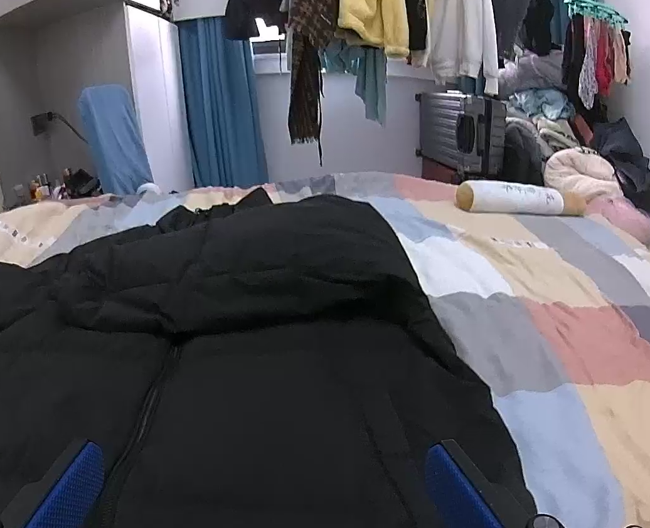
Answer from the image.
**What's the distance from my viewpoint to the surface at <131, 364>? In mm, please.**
311 mm

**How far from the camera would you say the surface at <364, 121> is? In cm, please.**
221.3 cm

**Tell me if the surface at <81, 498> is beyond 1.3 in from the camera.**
yes

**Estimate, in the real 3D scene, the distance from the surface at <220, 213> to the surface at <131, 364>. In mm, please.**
314 mm

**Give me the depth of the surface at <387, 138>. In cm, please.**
227.5 cm

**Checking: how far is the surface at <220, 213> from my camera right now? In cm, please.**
57.5 cm

